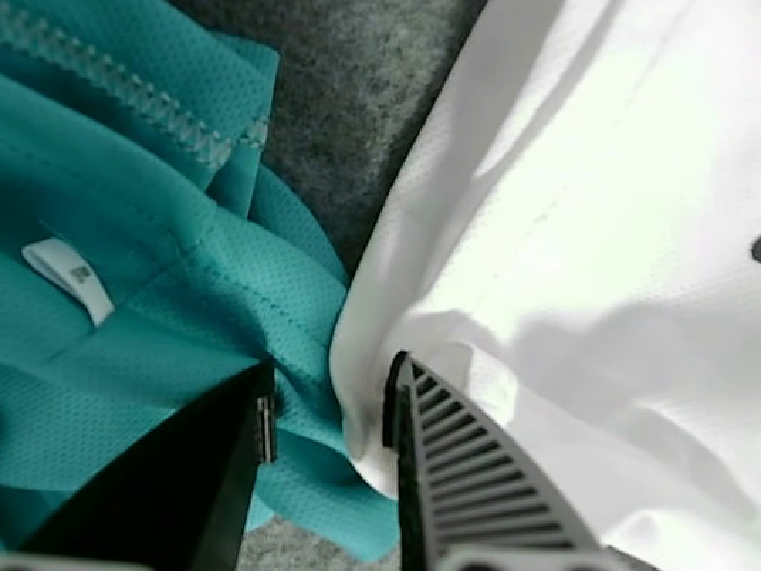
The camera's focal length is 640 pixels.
- If the robot was trying to centre the teal shirt at (40,100), did its aim overshoot to the left?
- No
- Assuming grippers parked at each side edge of the image and the closer one picks things up, will the left gripper pick up the teal shirt at (40,100)?
- Yes
